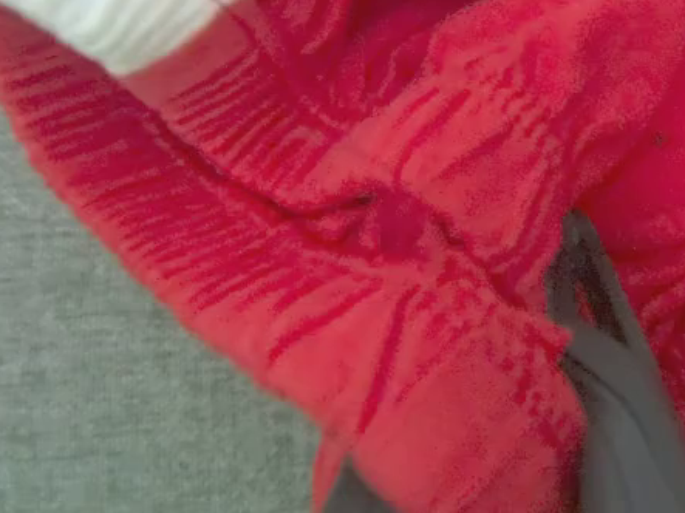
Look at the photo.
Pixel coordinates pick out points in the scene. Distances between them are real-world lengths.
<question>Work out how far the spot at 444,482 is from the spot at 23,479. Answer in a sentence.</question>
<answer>The straight-line distance between the spot at 444,482 and the spot at 23,479 is 6.6 centimeters.</answer>
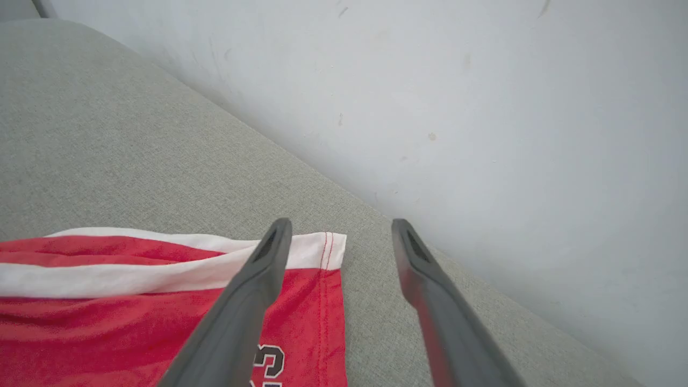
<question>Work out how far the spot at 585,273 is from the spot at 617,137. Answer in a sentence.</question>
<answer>The straight-line distance between the spot at 585,273 and the spot at 617,137 is 16.8 centimeters.</answer>
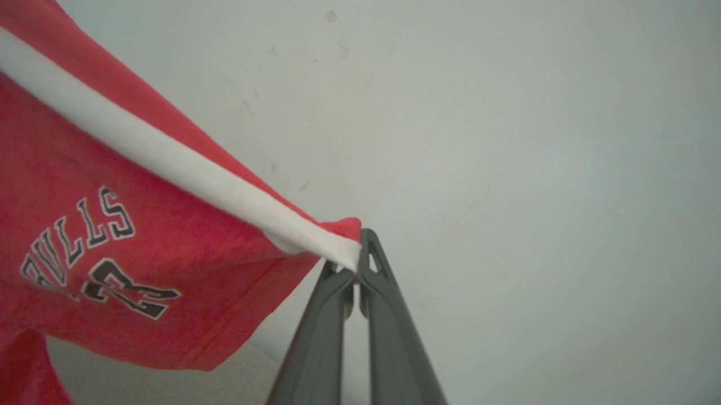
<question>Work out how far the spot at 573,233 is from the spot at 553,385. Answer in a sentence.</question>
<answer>The straight-line distance between the spot at 573,233 and the spot at 553,385 is 25.0 centimeters.</answer>
